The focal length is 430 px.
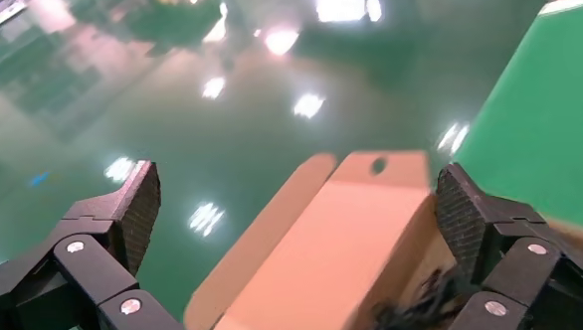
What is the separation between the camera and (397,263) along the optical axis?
460mm

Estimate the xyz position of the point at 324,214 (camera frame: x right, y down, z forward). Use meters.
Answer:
(0.044, 0.066, 0.586)

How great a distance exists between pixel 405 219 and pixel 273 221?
0.21 m

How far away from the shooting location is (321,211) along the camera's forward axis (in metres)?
0.59

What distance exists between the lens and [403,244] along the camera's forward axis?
0.47 metres

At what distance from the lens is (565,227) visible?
0.42 metres

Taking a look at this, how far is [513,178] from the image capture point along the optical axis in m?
0.50

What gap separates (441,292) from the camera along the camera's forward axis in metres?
0.42

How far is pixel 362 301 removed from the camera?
0.43 m

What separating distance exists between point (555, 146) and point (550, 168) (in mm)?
33

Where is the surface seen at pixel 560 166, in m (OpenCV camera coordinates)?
(0.296, 0.001, 0.489)

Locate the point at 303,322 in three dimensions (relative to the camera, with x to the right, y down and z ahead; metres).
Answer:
(0.012, 0.164, 0.454)

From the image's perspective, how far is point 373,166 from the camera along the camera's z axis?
588 millimetres

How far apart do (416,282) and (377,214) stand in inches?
3.47

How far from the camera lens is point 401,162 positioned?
55.3 centimetres
